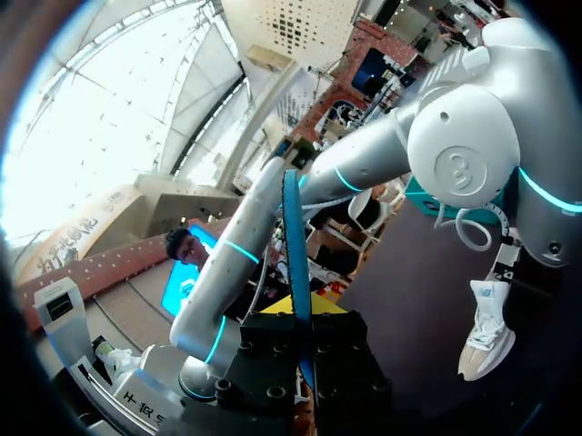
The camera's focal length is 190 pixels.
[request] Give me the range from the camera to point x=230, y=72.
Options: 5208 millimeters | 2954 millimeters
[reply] 5208 millimeters
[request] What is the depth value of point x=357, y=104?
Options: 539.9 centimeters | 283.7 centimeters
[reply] 539.9 centimeters
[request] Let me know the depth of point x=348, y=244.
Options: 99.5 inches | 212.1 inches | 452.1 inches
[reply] 99.5 inches
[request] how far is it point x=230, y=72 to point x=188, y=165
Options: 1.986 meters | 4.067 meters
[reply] 4.067 meters
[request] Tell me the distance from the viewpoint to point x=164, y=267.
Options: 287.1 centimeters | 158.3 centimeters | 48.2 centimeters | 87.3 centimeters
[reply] 287.1 centimeters
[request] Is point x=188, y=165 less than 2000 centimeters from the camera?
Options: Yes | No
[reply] Yes
